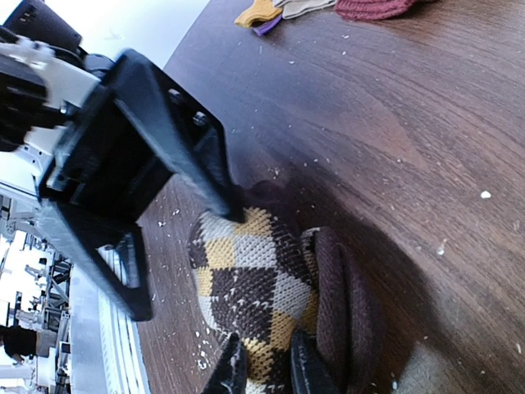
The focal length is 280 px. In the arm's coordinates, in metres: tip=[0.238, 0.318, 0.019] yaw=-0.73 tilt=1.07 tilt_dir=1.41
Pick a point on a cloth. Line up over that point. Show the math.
Cloth: at (271, 279)
Spot straight below the gripper: (313, 338)
Offset right in the picture ≈ 0.012 m (measured parallel to the ground, though from here the point appears left of the landing spot)
Offset up in the picture ≈ 0.023 m
Picture right, in the arm's axes = (cos(yaw), sin(yaw)) = (cos(-0.73), sin(-0.73)) = (0.745, -0.667)
Picture up, in the arm's axes = (-sin(yaw), cos(yaw)) = (0.667, 0.745)
Move = offset right × picture right + offset up × picture up = 0.012 × (0.745, -0.667) + 0.023 × (0.667, 0.745) = (0.024, 0.009) m
New position = tip + move = (0.238, 0.318) + (0.024, 0.009) = (0.262, 0.327) m
Length of the move = √(0.024² + 0.009²) = 0.026 m
Lined up already (within 0.02 m)? 0.026 ≥ 0.02, so no
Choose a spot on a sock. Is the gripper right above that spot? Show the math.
Sock: at (261, 11)
Spot straight below the gripper: (313, 338)
Offset right in the picture ≈ -0.021 m
Offset up in the picture ≈ 0.264 m
Picture right, in the arm's axes = (cos(yaw), sin(yaw)) = (cos(-0.73), sin(-0.73)) = (0.745, -0.667)
Picture up, in the arm's axes = (-sin(yaw), cos(yaw)) = (0.667, 0.745)
Move = offset right × picture right + offset up × picture up = -0.021 × (0.745, -0.667) + 0.264 × (0.667, 0.745) = (0.160, 0.211) m
New position = tip + move = (0.238, 0.318) + (0.160, 0.211) = (0.398, 0.529) m
Length of the move = √(0.160² + 0.211²) = 0.265 m
Lined up (within 0.02 m)? 0.265 ≥ 0.02, so no
